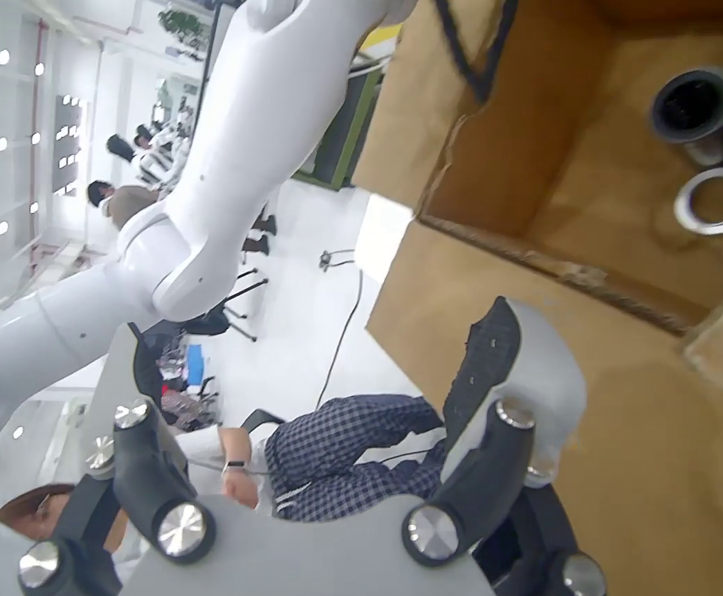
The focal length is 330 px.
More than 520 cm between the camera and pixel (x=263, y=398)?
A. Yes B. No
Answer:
B. No
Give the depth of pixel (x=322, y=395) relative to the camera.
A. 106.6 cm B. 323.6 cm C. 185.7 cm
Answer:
C. 185.7 cm
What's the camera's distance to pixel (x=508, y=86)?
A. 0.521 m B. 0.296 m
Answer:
B. 0.296 m
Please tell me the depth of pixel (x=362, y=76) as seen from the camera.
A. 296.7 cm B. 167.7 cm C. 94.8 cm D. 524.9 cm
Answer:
B. 167.7 cm
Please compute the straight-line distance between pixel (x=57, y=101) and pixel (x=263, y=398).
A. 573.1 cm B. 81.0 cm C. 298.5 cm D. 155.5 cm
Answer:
A. 573.1 cm
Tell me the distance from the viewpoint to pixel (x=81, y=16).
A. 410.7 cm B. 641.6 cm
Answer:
A. 410.7 cm
